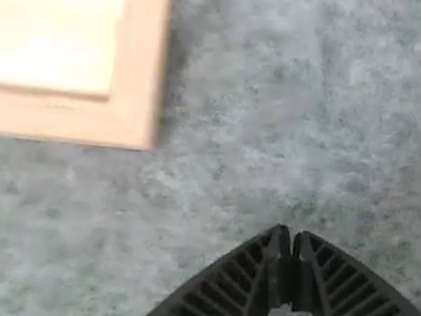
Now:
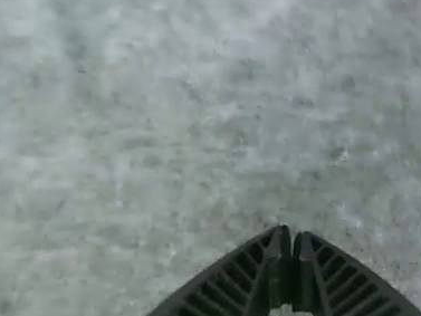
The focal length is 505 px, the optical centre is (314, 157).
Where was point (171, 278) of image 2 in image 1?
hidden
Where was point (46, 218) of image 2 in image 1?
[249, 211]
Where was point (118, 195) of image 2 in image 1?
[318, 210]
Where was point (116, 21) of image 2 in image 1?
[364, 45]
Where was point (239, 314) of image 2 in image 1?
on the gripper
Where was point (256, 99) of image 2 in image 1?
out of view
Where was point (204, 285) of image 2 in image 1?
on the gripper
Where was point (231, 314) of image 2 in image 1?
on the gripper
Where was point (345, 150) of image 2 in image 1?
out of view
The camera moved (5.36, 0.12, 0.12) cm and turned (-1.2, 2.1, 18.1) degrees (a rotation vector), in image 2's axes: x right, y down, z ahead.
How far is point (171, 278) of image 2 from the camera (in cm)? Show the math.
Match in image 1: hidden, so can't triangulate
Depth by eye ≈ 14.0 cm
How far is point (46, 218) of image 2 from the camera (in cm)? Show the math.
Match in image 1: (249, 211)
Lens distortion: small
Without the rotation = (249, 211) rotated by (1.2, -2.1, -18.1) degrees = (249, 221)
Parallax in x = 249 - 46 = 203 px
Pixels from centre = 249 - 314 = -65 px
Depth = (focal length * move right - pixels from centre * move ahead) / parallax = (505 * 5.36 - (-65) * 0.12) / 203 = (2706.8 - (-7.8)) / 203 = 2714.6 / 203 = 13.4 cm
